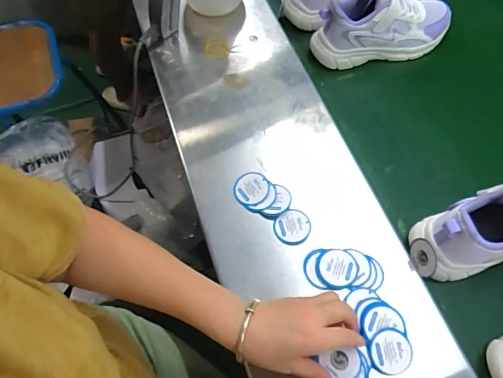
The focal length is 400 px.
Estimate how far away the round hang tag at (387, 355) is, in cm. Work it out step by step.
Edges: (389, 329), (389, 375)
Real size ≈ 5.2 cm
Size in pixels = 375 - 329 = 46 px
Distance = focal length × real size / size in pixels = 400 × 5.2 / 46 = 45.2 cm
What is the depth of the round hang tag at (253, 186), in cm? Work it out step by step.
Edges: (233, 188), (269, 188)
Real size ≈ 4.9 cm
Size in pixels = 269 - 233 = 36 px
Distance = focal length × real size / size in pixels = 400 × 4.9 / 36 = 54.4 cm
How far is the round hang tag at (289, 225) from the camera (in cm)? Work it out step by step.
Edges: (273, 227), (311, 227)
Real size ≈ 4.9 cm
Size in pixels = 311 - 273 = 38 px
Distance = focal length × real size / size in pixels = 400 × 4.9 / 38 = 51.6 cm
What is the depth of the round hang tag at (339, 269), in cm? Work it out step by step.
Edges: (315, 269), (358, 269)
Real size ≈ 5.3 cm
Size in pixels = 358 - 315 = 43 px
Distance = focal length × real size / size in pixels = 400 × 5.3 / 43 = 49.3 cm
